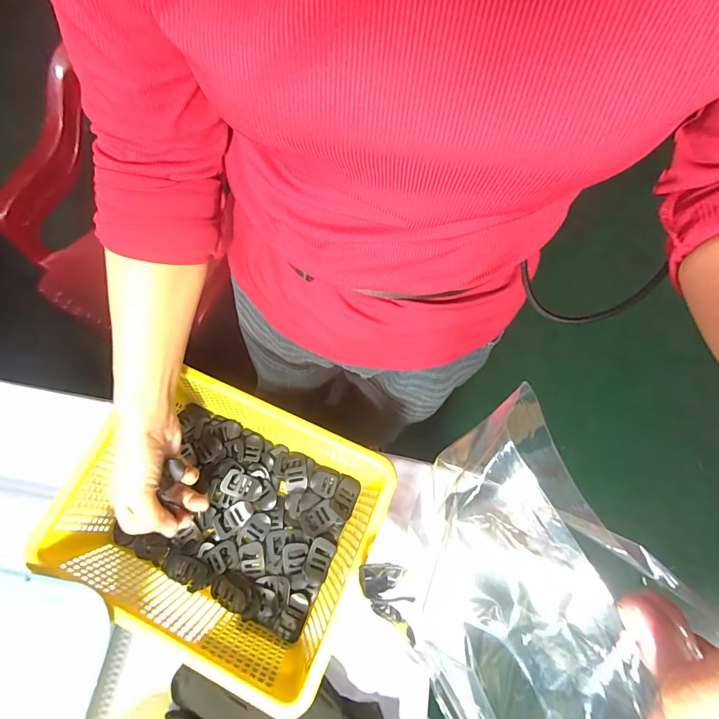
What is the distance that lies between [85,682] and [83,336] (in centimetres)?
165.4

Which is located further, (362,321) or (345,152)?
(362,321)

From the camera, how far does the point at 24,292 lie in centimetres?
145.2

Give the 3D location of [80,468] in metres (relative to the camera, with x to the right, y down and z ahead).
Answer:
(-0.252, 0.098, 0.346)

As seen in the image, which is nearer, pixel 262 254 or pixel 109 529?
pixel 262 254

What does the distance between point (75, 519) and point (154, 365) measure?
17.4 cm

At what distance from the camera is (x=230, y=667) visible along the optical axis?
314 mm

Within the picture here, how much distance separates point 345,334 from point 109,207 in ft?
0.65

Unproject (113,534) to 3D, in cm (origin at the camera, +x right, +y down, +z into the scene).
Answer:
(-25.6, 18.2, 40.1)

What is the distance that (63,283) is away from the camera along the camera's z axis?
878mm

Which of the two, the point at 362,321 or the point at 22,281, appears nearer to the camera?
the point at 362,321

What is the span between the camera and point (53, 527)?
334 millimetres

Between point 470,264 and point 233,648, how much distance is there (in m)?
0.37

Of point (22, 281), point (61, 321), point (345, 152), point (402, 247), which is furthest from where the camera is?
point (61, 321)

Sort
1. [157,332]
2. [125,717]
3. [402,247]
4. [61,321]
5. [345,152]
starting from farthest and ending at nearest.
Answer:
1. [61,321]
2. [125,717]
3. [157,332]
4. [402,247]
5. [345,152]

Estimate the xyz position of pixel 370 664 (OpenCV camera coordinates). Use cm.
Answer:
(0.8, 29.0, 38.3)

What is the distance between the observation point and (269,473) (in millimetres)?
426

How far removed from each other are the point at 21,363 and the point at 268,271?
1584 mm

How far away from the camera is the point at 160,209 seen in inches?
11.24

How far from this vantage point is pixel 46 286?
854mm

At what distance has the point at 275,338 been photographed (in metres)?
0.42

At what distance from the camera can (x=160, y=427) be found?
0.33 metres

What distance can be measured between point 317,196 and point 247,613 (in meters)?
0.38
